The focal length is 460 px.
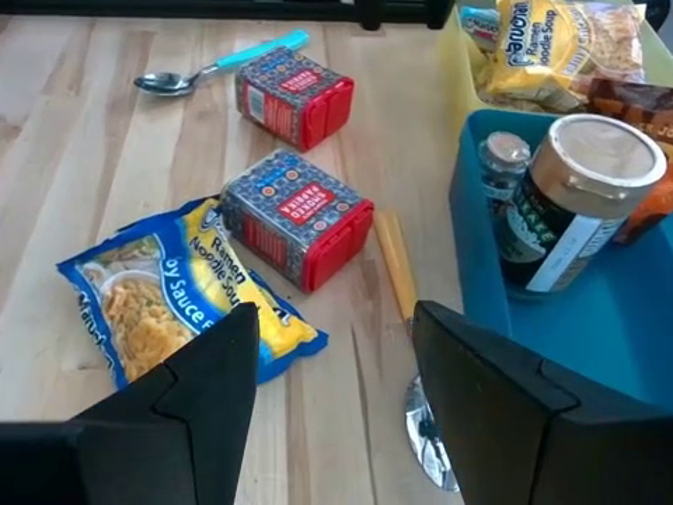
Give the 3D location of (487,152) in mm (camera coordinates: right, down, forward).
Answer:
(104, -70, 326)

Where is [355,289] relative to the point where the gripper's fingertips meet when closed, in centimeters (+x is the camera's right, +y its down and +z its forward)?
(1.0, 0.7, 20.3)

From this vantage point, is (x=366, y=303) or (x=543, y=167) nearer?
(x=543, y=167)

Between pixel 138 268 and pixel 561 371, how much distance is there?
0.830 feet

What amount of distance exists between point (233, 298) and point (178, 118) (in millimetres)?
226

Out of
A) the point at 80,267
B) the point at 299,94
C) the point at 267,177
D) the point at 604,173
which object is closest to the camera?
the point at 604,173

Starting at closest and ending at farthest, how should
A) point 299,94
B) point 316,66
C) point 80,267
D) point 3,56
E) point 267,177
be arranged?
point 80,267 → point 267,177 → point 299,94 → point 316,66 → point 3,56

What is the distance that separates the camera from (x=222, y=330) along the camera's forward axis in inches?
3.42

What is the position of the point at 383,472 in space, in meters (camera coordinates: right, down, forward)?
(0.025, 0.117, 0.245)

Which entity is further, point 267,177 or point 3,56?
point 3,56

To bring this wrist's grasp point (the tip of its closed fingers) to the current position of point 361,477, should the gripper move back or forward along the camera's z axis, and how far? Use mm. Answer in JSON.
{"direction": "forward", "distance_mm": 132}

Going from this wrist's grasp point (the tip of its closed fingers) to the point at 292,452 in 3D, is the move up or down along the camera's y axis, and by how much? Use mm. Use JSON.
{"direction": "down", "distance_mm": 89}

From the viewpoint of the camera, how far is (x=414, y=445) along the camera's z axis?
0.254 m

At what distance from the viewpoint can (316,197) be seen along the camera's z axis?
30.1 cm

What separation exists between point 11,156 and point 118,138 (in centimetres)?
8.5

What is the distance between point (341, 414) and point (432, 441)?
5.2cm

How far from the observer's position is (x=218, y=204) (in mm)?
303

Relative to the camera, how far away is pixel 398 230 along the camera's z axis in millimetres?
341

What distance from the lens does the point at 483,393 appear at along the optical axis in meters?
0.077

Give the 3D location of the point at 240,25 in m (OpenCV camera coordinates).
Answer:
(-0.111, -0.261, 0.516)

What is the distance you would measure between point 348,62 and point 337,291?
0.289 meters

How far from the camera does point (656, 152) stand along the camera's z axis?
249 millimetres

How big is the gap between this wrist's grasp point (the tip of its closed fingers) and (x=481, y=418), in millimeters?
40

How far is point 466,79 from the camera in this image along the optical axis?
372mm

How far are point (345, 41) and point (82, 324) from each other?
40.8 cm

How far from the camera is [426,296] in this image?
1.037 ft

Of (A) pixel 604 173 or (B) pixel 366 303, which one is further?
(B) pixel 366 303
